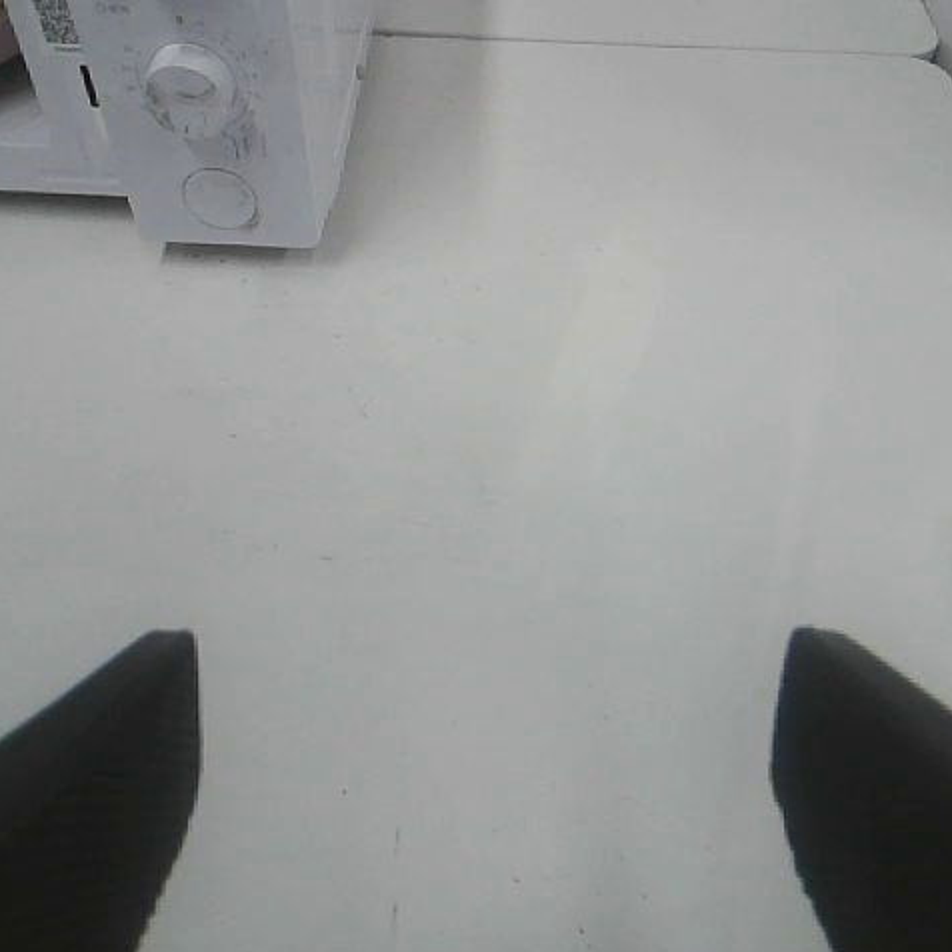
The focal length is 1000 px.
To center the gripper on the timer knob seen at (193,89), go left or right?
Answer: left
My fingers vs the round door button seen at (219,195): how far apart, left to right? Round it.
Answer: 13cm left
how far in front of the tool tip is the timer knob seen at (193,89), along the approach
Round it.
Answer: ~36cm
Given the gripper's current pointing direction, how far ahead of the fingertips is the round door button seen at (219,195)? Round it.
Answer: ~40cm
